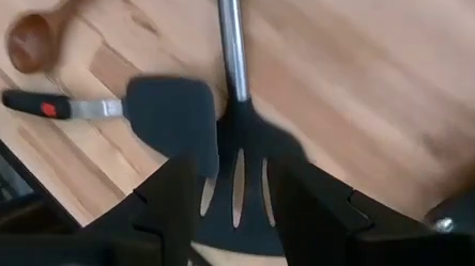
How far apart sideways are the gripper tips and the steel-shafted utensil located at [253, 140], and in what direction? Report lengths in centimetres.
right: 2.8 cm

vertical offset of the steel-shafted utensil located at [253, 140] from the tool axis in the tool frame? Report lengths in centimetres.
down: 6.9 cm

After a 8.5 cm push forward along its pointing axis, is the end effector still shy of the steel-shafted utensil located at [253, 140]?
yes

